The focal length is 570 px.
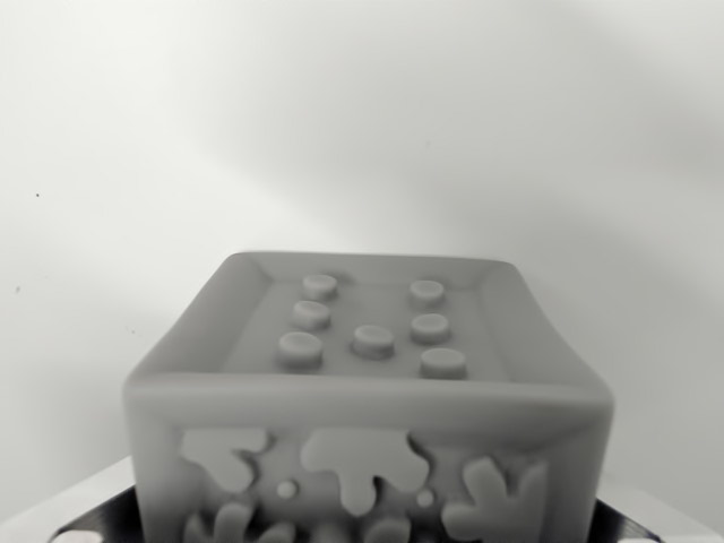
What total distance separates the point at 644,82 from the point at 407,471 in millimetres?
76

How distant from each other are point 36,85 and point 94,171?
0.056 ft

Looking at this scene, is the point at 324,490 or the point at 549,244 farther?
the point at 549,244

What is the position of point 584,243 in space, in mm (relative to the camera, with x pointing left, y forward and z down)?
(-40, 105, -5)

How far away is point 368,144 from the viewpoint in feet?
0.33

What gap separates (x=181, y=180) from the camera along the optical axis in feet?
0.34

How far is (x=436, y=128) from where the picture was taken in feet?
0.33

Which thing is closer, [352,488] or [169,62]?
[352,488]

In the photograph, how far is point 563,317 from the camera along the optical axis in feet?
0.36

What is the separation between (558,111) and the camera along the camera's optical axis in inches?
3.87

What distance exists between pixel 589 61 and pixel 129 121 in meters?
0.08

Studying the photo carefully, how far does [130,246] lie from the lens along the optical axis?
107 millimetres

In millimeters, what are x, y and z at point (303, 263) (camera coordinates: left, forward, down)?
(12, 104, -1)

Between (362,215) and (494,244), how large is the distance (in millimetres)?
26

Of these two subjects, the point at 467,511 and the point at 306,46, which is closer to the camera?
the point at 467,511

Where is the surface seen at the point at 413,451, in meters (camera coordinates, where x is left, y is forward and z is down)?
(-0.005, 0.069, 0.022)

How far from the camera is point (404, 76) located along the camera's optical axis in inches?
3.82

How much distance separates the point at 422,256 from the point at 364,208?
0.046ft

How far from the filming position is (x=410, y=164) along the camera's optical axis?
101 mm

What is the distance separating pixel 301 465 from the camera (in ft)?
0.23
